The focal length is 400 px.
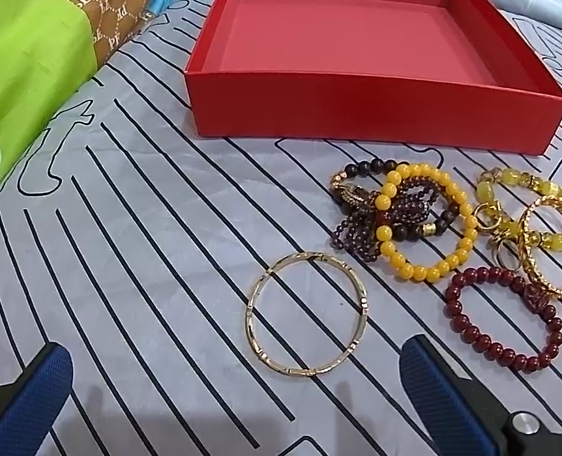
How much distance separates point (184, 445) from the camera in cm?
14.6

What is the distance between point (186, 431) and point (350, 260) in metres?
0.112

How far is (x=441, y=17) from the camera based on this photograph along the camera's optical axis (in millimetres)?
358

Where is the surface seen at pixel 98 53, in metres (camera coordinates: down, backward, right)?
(-0.158, -0.309, -0.160)

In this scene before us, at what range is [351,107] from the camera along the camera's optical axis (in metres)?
0.226

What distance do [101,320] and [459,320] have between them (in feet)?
0.564

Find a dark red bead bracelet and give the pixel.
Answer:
(502, 319)

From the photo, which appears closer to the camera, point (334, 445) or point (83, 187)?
point (334, 445)

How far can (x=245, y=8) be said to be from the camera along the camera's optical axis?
36.0cm

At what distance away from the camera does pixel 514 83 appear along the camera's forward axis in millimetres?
265

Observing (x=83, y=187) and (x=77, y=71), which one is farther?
(x=77, y=71)

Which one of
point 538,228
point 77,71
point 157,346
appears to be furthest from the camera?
point 77,71

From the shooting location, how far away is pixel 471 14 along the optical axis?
1.062 ft

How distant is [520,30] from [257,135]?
0.358m

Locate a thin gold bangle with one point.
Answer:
(304, 313)

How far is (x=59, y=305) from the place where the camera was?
18.1cm

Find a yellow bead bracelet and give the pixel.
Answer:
(424, 223)

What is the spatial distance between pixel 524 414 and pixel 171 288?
0.529ft

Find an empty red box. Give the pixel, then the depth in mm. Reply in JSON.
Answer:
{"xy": [368, 114], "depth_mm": 229}

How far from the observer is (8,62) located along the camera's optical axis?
235mm

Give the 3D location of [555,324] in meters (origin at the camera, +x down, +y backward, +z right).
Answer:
(0.049, -0.170, 0.145)
